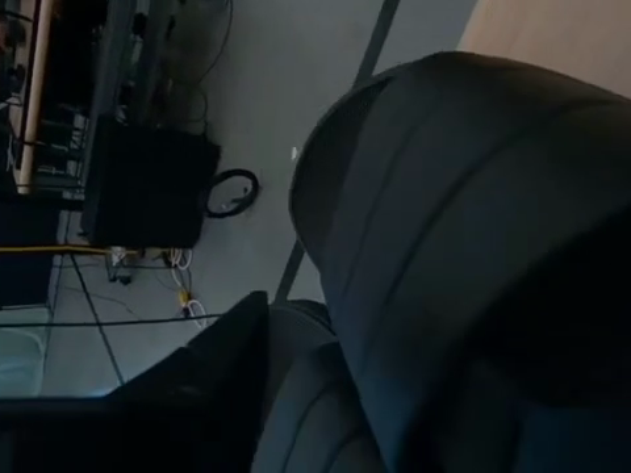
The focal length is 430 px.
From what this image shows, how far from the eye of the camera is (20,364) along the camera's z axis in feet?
12.817

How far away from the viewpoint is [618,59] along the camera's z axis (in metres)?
0.259

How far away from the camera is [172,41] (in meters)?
2.643

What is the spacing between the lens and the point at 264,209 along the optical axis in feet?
6.247

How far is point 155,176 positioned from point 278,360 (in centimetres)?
202.3

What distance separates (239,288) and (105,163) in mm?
839

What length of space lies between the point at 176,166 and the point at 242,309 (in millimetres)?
2129

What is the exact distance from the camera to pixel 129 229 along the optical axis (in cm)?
203.8

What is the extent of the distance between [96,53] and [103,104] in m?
0.263

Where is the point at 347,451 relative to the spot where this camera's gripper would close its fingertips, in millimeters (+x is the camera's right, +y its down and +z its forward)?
(4, 48, 25)

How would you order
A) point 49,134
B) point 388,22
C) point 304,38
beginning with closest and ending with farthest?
1. point 388,22
2. point 304,38
3. point 49,134

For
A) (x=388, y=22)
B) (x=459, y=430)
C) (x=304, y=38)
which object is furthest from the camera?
(x=304, y=38)

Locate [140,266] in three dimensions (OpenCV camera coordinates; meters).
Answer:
(-1.165, 0.196, 2.768)

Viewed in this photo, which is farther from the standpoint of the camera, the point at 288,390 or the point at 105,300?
the point at 105,300

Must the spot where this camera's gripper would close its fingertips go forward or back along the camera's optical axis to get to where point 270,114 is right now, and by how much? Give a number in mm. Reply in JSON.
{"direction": "forward", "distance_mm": 1795}

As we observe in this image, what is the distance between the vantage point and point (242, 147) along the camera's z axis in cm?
204.7

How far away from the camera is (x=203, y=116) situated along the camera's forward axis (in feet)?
7.668

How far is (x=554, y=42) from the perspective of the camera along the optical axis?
284mm

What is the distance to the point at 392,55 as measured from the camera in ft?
4.857

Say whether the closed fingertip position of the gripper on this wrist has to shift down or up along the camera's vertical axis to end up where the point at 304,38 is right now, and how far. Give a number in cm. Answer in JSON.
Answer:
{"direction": "up", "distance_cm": 84.2}

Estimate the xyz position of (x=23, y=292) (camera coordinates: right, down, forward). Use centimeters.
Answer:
(-253.0, 48.3, 354.4)

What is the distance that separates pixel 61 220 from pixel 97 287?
2.472 ft

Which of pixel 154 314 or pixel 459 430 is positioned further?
pixel 154 314

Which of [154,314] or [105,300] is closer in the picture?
[154,314]

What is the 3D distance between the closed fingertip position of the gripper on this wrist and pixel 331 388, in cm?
5.6

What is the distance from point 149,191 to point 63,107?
68.4 cm

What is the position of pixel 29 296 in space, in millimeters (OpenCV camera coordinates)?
(-2508, 525, 3597)
